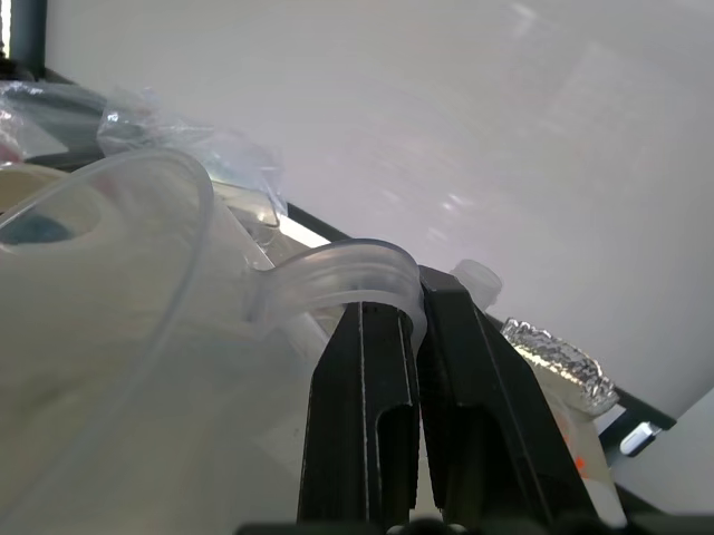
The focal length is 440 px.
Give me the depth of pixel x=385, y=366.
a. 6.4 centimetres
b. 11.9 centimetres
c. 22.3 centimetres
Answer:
a
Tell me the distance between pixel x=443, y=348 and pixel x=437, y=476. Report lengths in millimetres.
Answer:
20 millimetres
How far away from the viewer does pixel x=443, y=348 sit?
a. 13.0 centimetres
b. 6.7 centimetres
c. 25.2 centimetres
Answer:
b
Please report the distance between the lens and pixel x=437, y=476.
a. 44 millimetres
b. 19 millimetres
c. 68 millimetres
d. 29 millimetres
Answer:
c
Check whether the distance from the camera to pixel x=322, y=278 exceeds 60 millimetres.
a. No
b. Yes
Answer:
b
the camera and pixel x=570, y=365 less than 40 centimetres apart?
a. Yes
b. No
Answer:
b
